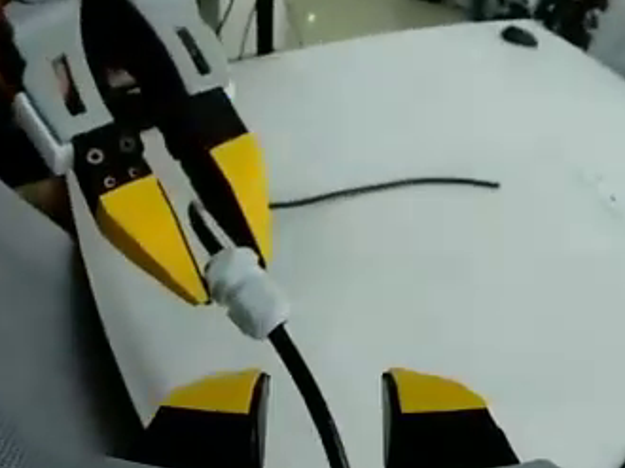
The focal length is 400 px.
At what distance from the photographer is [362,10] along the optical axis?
283.4 cm

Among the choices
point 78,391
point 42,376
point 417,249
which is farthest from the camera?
point 417,249

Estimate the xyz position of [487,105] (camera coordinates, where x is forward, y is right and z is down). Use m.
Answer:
(0.568, 0.279, -0.197)

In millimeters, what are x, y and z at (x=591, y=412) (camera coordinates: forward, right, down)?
(269, 246, 170)

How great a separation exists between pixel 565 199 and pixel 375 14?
2.891m

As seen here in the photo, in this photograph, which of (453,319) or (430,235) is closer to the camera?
(453,319)

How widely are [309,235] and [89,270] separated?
208 mm

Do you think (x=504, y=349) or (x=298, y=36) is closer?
(x=504, y=349)

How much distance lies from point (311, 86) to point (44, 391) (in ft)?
1.628

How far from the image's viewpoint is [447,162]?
0.465m

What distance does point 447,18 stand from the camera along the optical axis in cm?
293.4

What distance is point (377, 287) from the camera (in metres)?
0.346

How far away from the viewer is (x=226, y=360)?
0.291m

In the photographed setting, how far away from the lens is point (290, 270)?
351 millimetres

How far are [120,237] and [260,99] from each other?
0.426m

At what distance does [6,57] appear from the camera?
0.106 metres

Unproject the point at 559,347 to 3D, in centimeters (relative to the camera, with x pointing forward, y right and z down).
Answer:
(31.3, 22.8, 11.3)

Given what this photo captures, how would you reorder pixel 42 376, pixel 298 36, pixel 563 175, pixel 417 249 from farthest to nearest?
pixel 298 36 > pixel 563 175 > pixel 417 249 > pixel 42 376

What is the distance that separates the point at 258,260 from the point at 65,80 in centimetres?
9.6

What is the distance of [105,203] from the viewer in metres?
0.119

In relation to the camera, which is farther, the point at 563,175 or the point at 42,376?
the point at 563,175

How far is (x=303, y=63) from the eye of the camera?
0.586 metres

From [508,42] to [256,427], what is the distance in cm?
96.2
